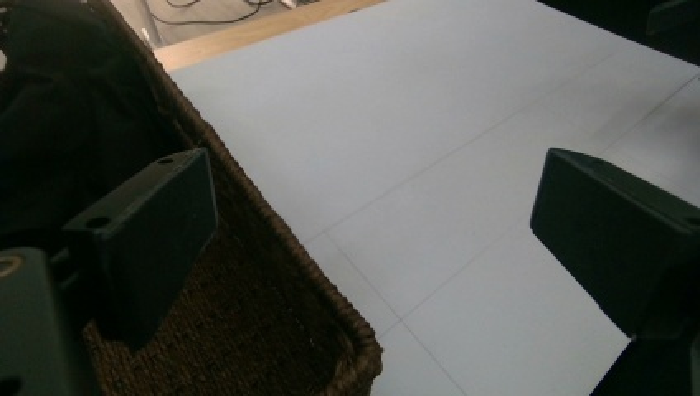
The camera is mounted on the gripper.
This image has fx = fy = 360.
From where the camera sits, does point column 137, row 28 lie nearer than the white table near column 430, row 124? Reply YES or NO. NO.
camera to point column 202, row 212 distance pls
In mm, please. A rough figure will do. About 87 millimetres.
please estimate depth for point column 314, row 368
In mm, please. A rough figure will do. About 221 millimetres.
